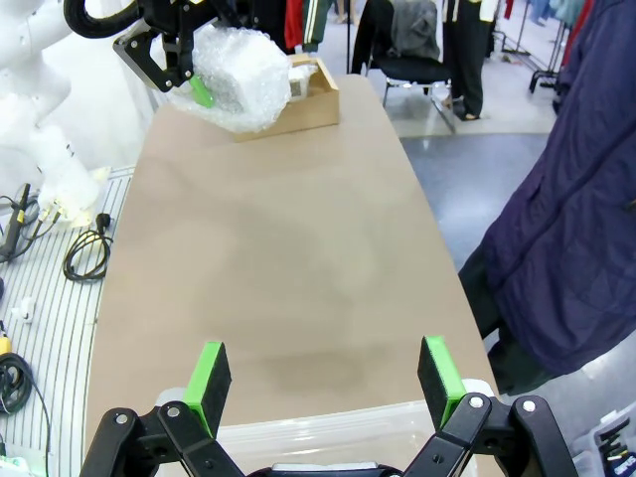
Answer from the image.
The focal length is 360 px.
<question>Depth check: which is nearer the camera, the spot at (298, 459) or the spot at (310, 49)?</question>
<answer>the spot at (298, 459)</answer>
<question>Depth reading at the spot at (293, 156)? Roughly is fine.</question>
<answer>731 millimeters</answer>
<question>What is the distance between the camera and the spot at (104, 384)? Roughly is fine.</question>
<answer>455 millimeters</answer>
